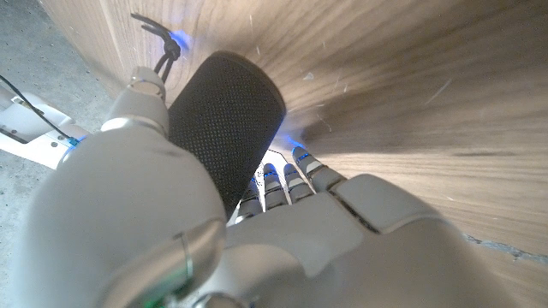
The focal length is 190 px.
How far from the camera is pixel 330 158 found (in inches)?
7.67

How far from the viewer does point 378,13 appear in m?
0.073

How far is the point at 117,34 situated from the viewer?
0.212m

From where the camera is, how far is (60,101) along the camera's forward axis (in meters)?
0.701

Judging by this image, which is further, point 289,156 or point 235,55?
point 289,156

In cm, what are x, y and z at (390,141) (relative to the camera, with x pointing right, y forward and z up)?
(8.0, 12.7, 1.0)

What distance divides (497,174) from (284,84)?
0.129 meters

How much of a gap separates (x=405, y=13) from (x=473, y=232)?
191 mm

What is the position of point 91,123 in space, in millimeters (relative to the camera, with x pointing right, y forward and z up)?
(-701, 752, 126)

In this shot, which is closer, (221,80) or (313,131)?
(221,80)

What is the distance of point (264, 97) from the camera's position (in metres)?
0.135

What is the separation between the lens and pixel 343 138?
0.153 m

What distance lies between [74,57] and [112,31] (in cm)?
75.5

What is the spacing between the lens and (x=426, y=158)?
12.3 centimetres

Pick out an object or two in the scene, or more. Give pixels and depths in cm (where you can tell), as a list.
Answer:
- dark mesh speaker (228, 120)
- wooden table (411, 77): 8.6 cm

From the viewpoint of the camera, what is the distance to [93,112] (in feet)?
2.463

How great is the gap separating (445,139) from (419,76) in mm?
42

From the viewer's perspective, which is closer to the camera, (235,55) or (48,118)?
(235,55)
